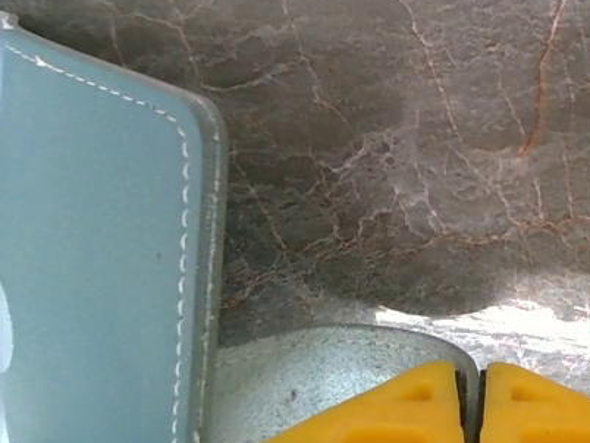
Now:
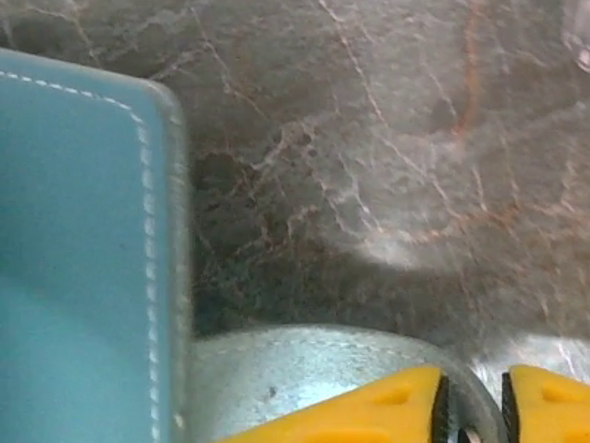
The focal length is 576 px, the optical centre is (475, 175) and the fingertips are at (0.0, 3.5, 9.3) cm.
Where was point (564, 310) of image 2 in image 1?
out of view
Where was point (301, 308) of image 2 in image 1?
[362, 302]
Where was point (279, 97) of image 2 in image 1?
[364, 109]
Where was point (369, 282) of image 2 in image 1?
[429, 279]
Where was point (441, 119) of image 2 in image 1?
[510, 137]
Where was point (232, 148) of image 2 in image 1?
[314, 153]
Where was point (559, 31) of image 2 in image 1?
out of view
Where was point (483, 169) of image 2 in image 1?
[544, 182]
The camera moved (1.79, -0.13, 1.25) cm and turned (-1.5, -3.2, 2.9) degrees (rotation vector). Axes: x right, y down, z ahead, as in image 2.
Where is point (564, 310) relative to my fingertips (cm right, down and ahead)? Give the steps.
Same point in image 1: out of view, so can't triangulate
Depth ≈ 10.3 cm
Right of the camera = (x - centre x) * depth / focal length = (564 - 475) * 10.3 / 576 = 1.6 cm
Down from the camera = (y - centre y) * depth / focal length = (310 - 175) * 10.3 / 576 = 2.4 cm
Offset = (right, down, depth) - fingertips = (1.6, 2.4, 10.3) - (0.0, 3.5, 9.3) = (1.6, -1.1, 1.0) cm
Would the fingertips close on that exact spot? maybe
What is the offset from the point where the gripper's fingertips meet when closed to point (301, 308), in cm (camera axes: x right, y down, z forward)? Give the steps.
Same point in image 1: (362, 302)
Lens distortion: small
Without the rotation = (362, 302) rotated by (1.5, 3.2, -2.9) degrees = (402, 290)
Parallax in x = 402 - 301 = 101 px
Pixels from centre = 402 - 475 = -73 px
Depth = (focal length * move right - pixels from centre * move ahead) / parallax = (576 * 1.79 - (-73) * 1.25) / 101 = (1031.04 - (-91.25)) / 101 = 1122.29 / 101 = 11.1 cm
Right of the camera = (x - centre x) * depth / focal length = (301 - 475) * 11.1 / 576 = -3.4 cm
Down from the camera = (y - centre y) * depth / focal length = (308 - 175) * 11.1 / 576 = 2.6 cm
Offset = (right, down, depth) - fingertips = (-3.4, 2.6, 11.1) - (0.0, 3.5, 9.3) = (-3.4, -0.9, 1.8) cm
Would the fingertips close on that exact spot? no
